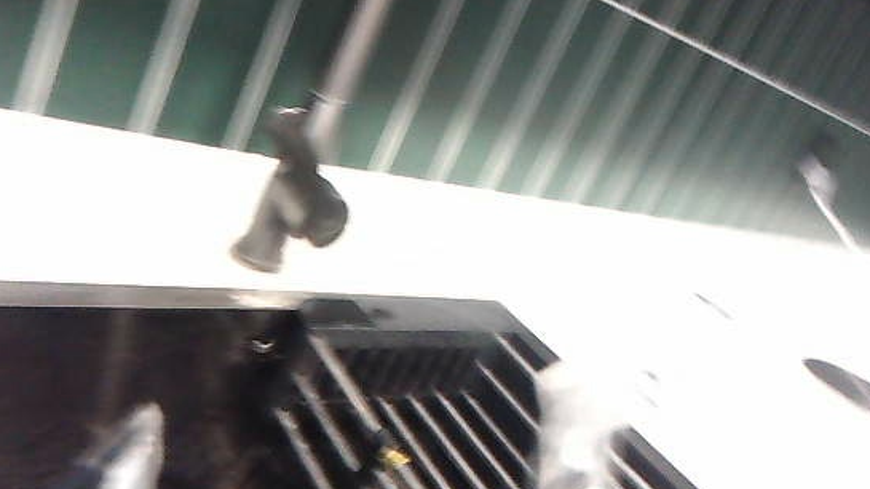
**Is the fingertip distance to the faucet shorter than 21 cm? True or false?**
False.

